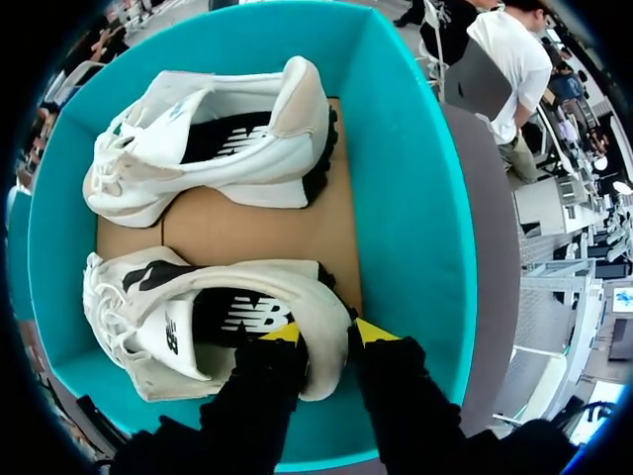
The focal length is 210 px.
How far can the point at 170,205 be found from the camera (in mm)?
172

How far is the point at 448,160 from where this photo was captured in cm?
7.5

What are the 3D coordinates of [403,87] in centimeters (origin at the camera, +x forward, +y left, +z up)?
(9.0, -4.2, 9.0)

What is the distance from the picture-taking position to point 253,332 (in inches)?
5.56

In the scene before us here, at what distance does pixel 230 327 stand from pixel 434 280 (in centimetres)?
14.3

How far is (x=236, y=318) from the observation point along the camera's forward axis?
0.460 ft

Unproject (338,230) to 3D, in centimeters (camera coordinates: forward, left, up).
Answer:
(20.0, -0.8, 1.3)

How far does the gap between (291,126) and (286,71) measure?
39 mm

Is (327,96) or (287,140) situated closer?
(287,140)

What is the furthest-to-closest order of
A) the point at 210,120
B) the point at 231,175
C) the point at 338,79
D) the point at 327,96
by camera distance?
the point at 327,96 → the point at 338,79 → the point at 210,120 → the point at 231,175

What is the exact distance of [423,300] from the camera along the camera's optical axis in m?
0.103

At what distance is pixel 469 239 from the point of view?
0.239ft

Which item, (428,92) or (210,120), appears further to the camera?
(210,120)

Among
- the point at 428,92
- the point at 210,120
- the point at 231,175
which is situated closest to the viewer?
the point at 428,92

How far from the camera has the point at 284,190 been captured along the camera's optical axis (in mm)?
165

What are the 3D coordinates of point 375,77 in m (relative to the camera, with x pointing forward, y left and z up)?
(0.117, -0.033, 0.124)

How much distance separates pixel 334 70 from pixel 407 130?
140 mm

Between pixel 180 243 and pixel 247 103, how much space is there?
0.149 m

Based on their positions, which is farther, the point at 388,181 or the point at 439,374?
the point at 388,181

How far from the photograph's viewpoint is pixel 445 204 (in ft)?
0.265

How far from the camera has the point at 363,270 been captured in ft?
0.630

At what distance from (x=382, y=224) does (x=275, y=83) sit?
0.129 metres

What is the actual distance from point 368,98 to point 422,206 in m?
0.105
